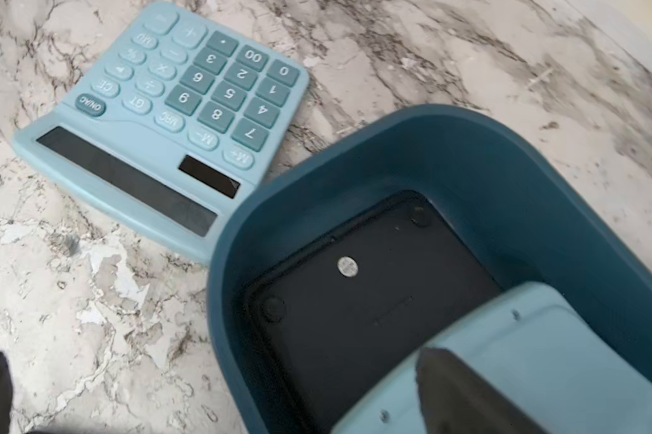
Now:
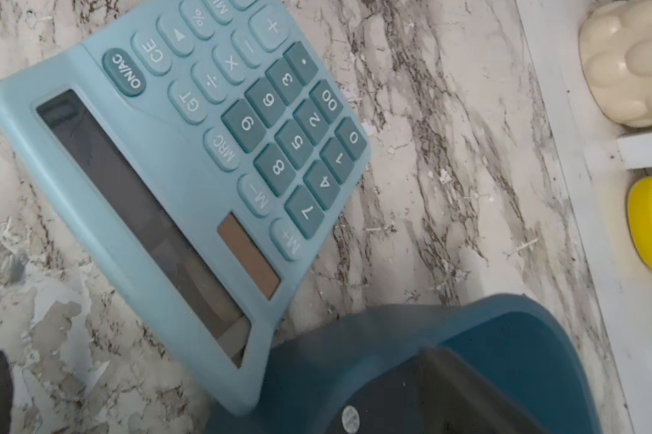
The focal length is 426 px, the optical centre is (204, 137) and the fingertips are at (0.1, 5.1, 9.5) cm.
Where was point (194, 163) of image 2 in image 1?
[151, 136]
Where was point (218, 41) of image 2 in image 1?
[150, 59]
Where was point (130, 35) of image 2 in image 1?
[89, 83]
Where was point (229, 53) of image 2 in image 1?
[159, 63]
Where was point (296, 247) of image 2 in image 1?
[246, 158]
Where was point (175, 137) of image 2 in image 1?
[134, 126]
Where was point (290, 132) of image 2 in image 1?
[222, 89]
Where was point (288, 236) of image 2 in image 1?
[237, 154]
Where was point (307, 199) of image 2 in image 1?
[250, 125]
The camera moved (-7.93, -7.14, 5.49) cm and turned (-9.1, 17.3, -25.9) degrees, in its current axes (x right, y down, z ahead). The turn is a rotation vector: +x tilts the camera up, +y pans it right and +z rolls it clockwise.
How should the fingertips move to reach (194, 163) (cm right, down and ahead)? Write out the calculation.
In image 1: (151, 136)
Lens distortion: small
With the camera's turn undone = (151, 136) rotated by (9.1, -17.3, 25.9) degrees = (36, 10)
Shift in x = 36 - 194 = -158 px
Pixels from centre = 36 - 204 = -168 px
Depth = (focal length · move right - pixels from centre · move ahead) / shift = (426 · (-7.93) - (-168) · 5.49) / (-158) = (-3378.18 - (-922.32)) / (-158) = -2455.86 / (-158) = 15.5 cm
Right of the camera = (x - centre x) · depth / focal length = (194 - 204) · 15.5 / 426 = -0.4 cm
Down from the camera = (y - centre y) · depth / focal length = (163 - 137) · 15.5 / 426 = 0.9 cm
Offset = (right, down, depth) - fingertips = (-0.4, 0.9, 15.5) - (0.1, 5.1, 9.5) = (-0.5, -4.2, 6.0) cm
Between the fingers? no
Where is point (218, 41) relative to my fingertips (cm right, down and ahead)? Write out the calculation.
In image 1: (150, 59)
Lens distortion: small
With the camera's turn undone = (150, 59) rotated by (9.1, -17.3, 25.9) degrees = (71, -70)
Shift in x = 71 - 218 = -147 px
Pixels from centre = 71 - 204 = -133 px
Depth = (focal length · move right - pixels from centre · move ahead) / shift = (426 · (-7.93) - (-133) · 5.49) / (-147) = (-3378.18 - (-730.17)) / (-147) = -2648.01 / (-147) = 18.0 cm
Right of the camera ≈ 0.6 cm
Down from the camera ≈ -3.8 cm
Offset = (right, down, depth) - fingertips = (0.6, -3.8, 18.0) - (0.1, 5.1, 9.5) = (0.5, -8.9, 8.5) cm
Between the fingers? no
